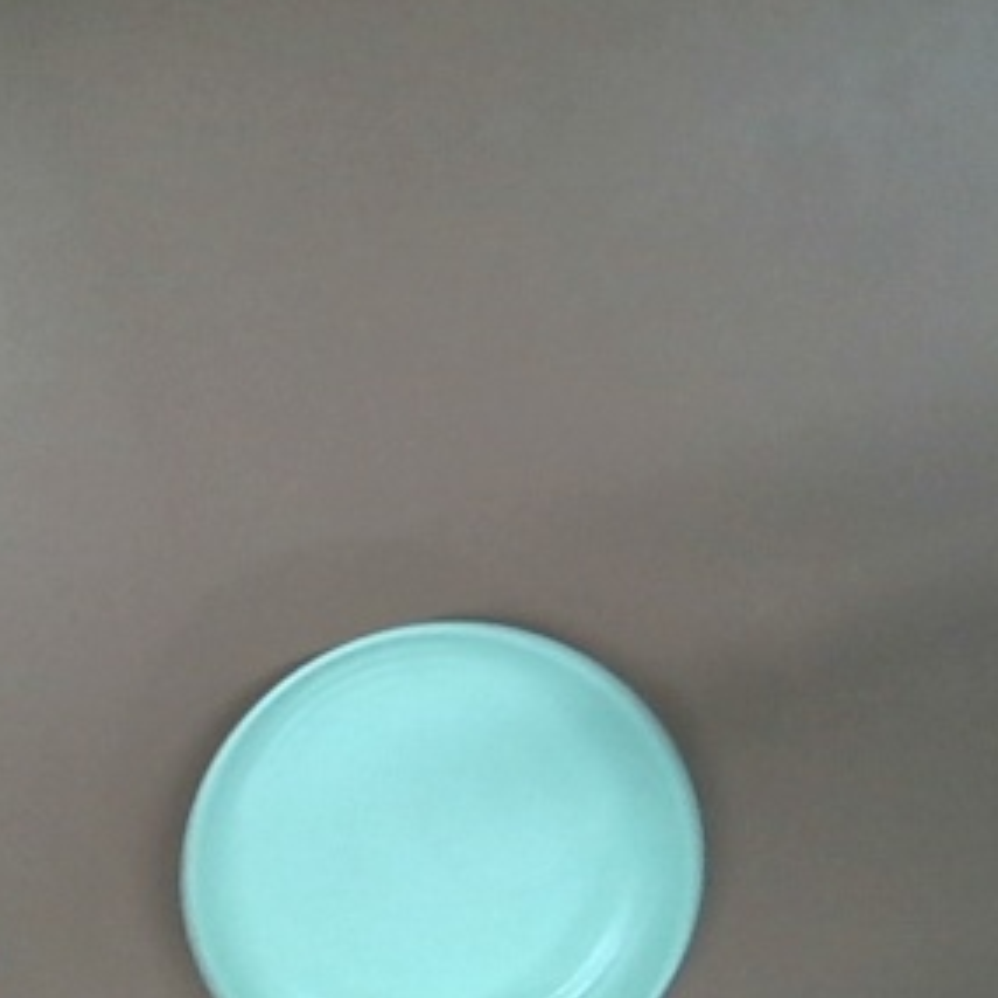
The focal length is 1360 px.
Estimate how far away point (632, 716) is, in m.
0.514
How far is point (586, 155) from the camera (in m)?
0.500
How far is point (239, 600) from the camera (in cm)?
52.5
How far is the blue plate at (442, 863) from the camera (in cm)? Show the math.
Real size ≈ 19.9 cm
Opposite edges: (183, 870), (702, 870)
Apparent size = 702 - 183 = 519 px
Depth = focal length · real size / apparent size = 1360 · 19.9 / 519 = 52.1 cm
